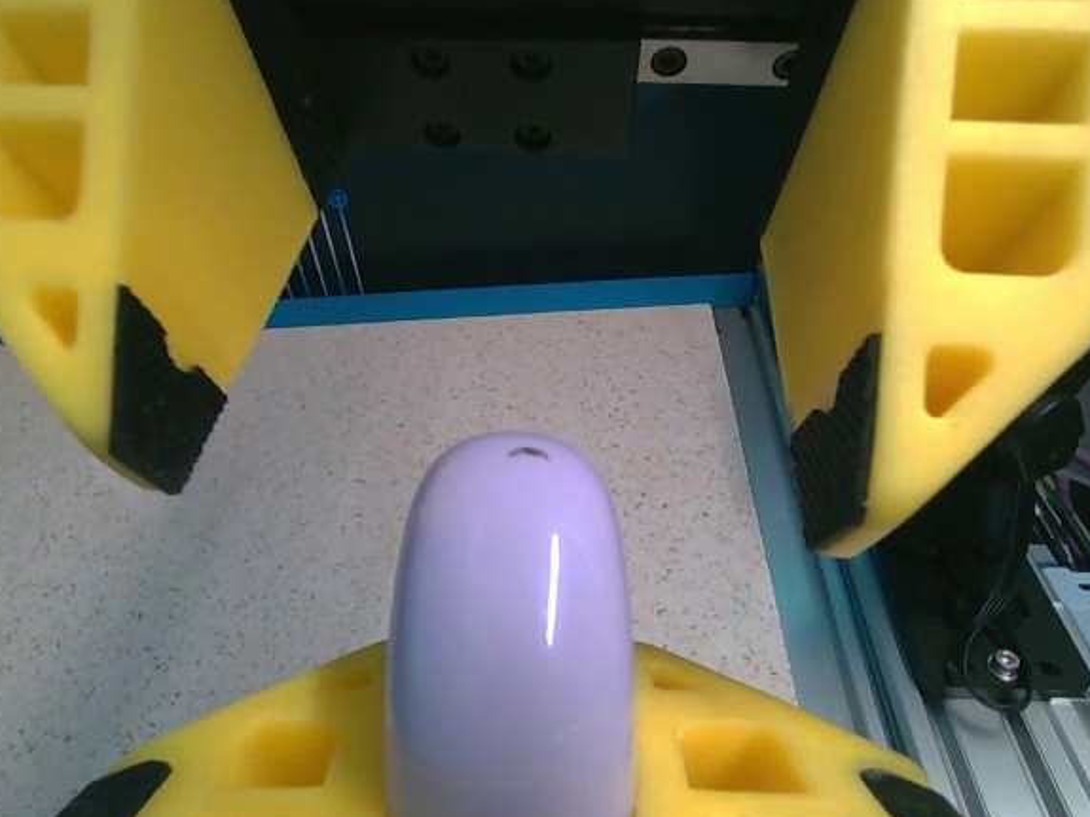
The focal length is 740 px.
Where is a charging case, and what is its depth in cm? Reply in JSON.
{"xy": [507, 664], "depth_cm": 5.3}
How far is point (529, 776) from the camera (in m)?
0.050
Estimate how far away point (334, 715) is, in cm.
6.9
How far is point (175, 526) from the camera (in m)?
0.482
